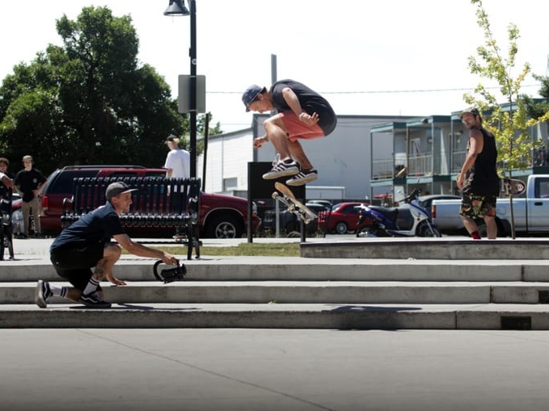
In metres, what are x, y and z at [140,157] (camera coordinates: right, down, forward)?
(-7.29, -2.59, 49.03)

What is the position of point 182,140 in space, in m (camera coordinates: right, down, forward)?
(-5.32, -3.78, 52.03)

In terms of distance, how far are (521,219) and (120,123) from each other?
1244 inches

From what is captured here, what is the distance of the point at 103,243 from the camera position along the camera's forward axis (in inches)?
375

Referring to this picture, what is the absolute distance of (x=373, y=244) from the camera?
11.7 meters

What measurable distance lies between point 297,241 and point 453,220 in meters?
7.73

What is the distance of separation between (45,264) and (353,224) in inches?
1173

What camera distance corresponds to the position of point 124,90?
49326 millimetres

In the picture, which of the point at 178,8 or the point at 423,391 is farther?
the point at 178,8

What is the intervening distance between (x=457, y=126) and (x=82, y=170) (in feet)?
115

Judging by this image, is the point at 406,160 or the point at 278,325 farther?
the point at 406,160

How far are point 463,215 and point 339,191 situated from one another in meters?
46.4

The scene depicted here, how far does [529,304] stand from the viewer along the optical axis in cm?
945

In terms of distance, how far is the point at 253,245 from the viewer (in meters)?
14.0

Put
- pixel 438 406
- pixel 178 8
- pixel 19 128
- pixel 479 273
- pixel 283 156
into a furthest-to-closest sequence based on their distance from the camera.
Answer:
pixel 19 128 > pixel 178 8 > pixel 479 273 > pixel 283 156 > pixel 438 406

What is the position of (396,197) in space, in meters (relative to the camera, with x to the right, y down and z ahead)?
(7.27, -0.48, 53.49)

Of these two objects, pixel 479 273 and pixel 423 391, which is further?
pixel 479 273

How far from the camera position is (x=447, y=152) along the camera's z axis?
5148 centimetres

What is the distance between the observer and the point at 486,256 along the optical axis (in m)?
11.6

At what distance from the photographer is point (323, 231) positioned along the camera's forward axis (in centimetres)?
2002

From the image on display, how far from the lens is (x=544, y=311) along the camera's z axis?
874 cm

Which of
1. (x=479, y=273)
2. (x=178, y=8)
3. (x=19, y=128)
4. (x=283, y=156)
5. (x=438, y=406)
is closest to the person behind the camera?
(x=438, y=406)

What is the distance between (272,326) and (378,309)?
3.48ft
